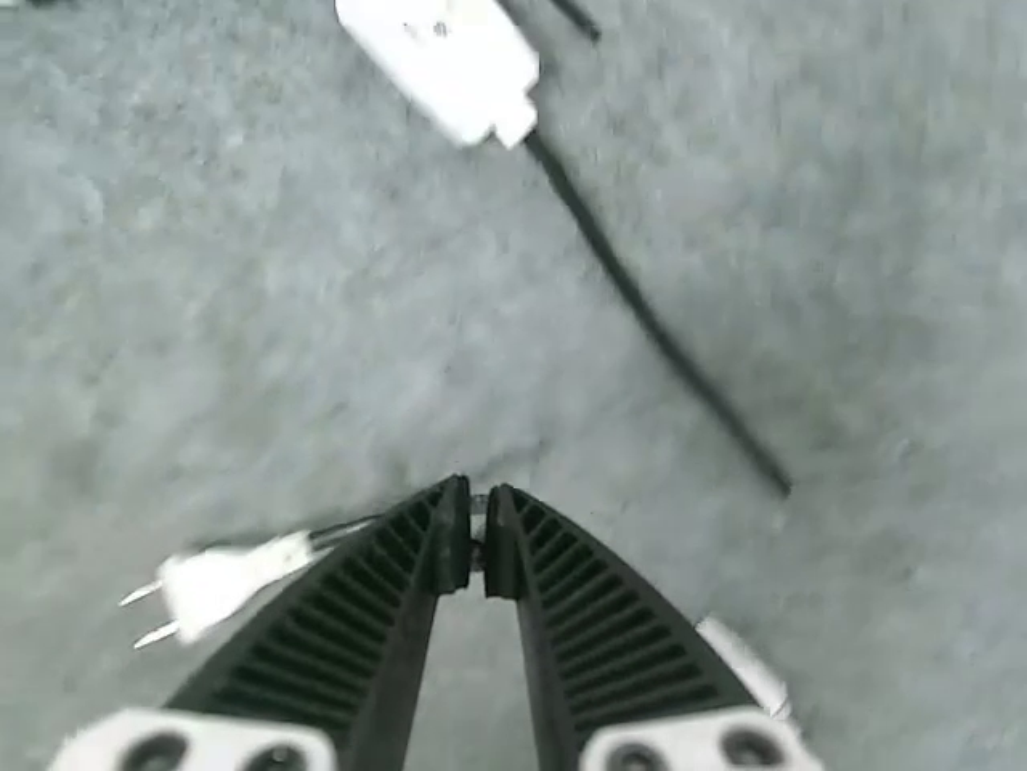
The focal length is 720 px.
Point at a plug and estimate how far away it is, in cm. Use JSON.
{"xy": [207, 587], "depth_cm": 21.1}
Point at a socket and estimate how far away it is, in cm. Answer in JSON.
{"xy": [442, 63], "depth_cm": 18.7}
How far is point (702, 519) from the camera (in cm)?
23.3
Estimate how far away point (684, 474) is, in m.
0.230
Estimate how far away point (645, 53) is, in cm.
21.3
